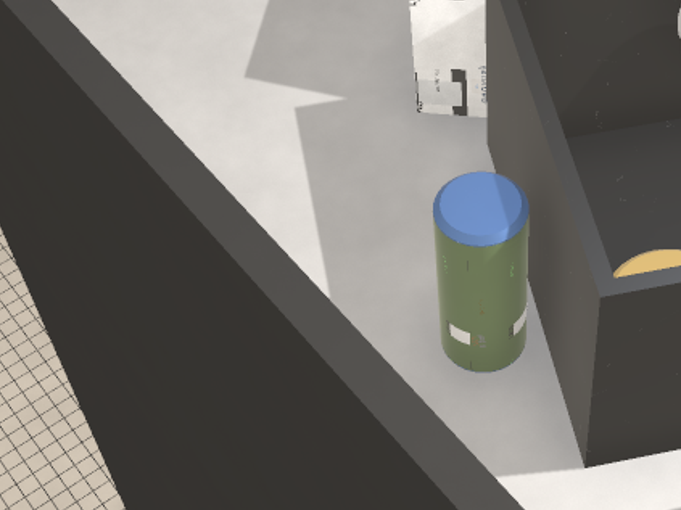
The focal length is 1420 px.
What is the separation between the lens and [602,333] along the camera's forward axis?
2.328ft

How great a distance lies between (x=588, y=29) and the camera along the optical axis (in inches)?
35.11

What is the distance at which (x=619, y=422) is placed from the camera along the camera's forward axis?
783 millimetres

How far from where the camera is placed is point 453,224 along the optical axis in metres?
0.766

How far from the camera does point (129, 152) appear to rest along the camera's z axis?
0.698 metres
